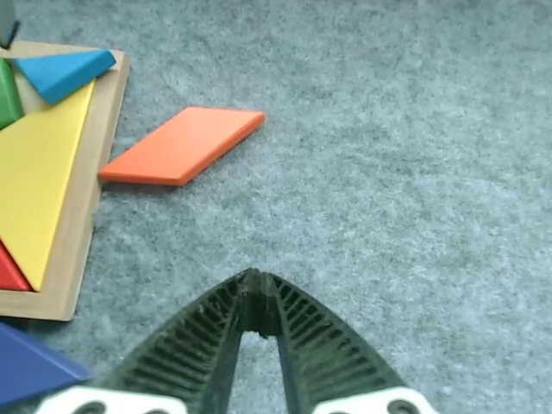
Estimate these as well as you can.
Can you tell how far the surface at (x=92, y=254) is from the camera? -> Roughly 0.162 m.
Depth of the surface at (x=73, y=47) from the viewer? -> Roughly 0.180 m.
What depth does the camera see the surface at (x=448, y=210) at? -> Roughly 0.174 m.
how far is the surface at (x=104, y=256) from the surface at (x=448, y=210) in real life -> Roughly 0.150 m.
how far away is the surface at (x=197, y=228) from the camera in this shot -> Roughly 0.167 m.
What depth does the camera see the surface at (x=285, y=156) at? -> Roughly 0.178 m.
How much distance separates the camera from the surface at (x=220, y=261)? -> Roughly 0.163 m.
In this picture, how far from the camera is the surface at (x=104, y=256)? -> Roughly 0.162 m.
